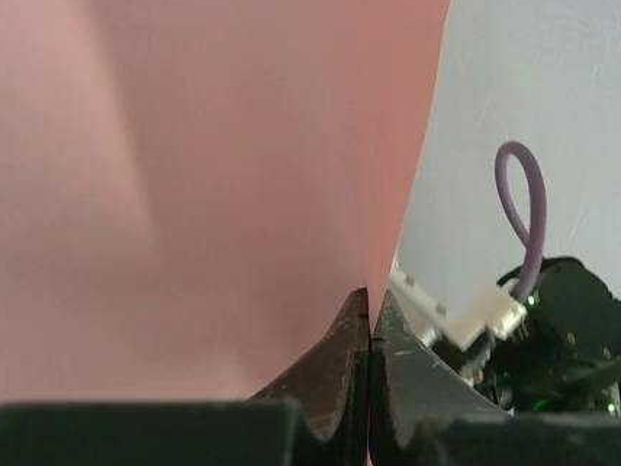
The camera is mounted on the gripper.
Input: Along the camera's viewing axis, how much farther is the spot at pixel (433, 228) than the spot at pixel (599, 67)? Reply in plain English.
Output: The spot at pixel (433, 228) is more remote from the camera than the spot at pixel (599, 67) by 0.146 metres.
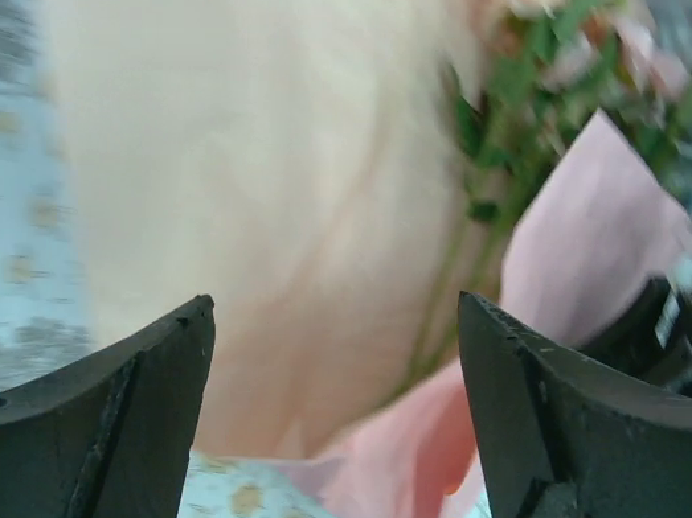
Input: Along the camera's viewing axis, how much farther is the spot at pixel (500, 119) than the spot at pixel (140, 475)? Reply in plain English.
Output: The spot at pixel (500, 119) is more remote from the camera than the spot at pixel (140, 475) by 0.306 metres.
